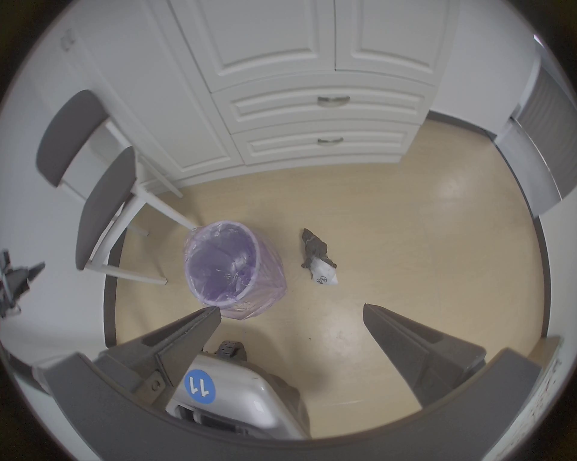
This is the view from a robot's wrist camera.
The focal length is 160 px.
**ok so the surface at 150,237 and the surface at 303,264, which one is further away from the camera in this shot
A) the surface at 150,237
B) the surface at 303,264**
A

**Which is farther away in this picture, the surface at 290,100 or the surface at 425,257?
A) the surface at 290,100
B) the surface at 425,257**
B

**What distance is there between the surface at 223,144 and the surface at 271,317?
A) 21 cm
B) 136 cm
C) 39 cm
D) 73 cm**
D

